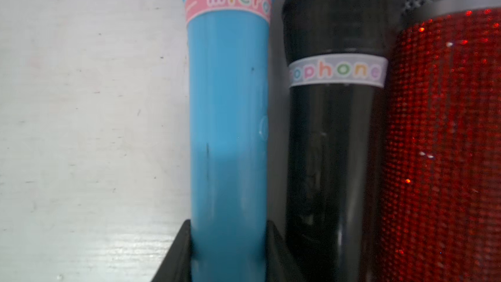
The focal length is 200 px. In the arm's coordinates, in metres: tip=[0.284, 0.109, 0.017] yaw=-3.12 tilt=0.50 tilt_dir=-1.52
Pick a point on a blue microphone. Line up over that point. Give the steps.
Blue microphone: at (229, 97)
Spot straight below the gripper: (229, 231)
Gap right in the image ≈ -0.001 m
Gap up in the image ≈ 0.058 m
Image right, in the arm's axes = (cos(yaw), sin(yaw)) = (cos(-3.12), sin(-3.12)) = (-1.000, -0.022)
Image up, in the arm's axes = (-sin(yaw), cos(yaw)) = (0.022, -1.000)
Move = gap right · image right + gap up · image up = -0.001 · (-1.000, -0.022) + 0.058 · (0.022, -1.000) = (0.002, -0.058) m
Goal = tip + move = (0.284, 0.109) + (0.002, -0.058) = (0.286, 0.051) m
Distance to move = √(0.002² + (-0.058)²) = 0.058 m
Already lined up (within 0.02 m)? 0.058 ≥ 0.02, so no
